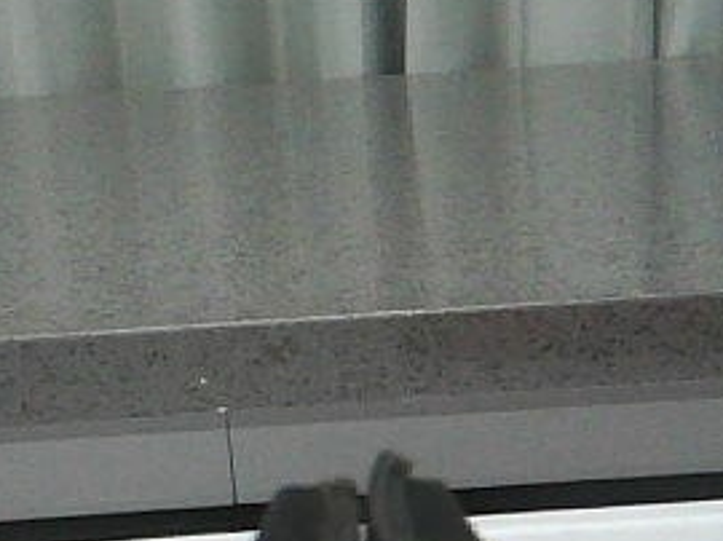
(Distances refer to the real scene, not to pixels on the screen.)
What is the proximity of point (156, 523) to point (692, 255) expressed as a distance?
266 mm

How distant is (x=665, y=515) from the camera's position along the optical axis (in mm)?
563

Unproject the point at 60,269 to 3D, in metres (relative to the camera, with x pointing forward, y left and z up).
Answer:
(0.629, 0.144, 0.001)

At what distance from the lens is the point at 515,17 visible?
1.01m

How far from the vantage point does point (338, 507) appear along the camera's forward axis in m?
0.11

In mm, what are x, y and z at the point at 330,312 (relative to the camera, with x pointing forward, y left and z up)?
(549, 13, -17)

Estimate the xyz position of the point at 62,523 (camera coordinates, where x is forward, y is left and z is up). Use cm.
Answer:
(58.4, 13.2, -11.2)

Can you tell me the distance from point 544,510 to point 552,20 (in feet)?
1.72

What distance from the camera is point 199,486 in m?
0.58

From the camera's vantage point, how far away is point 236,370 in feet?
1.80

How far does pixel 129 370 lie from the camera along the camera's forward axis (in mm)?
548

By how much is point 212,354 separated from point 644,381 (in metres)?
0.18

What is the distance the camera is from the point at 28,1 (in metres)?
1.01

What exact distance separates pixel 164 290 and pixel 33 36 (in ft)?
1.65

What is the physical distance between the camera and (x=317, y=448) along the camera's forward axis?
571mm

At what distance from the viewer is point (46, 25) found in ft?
3.37
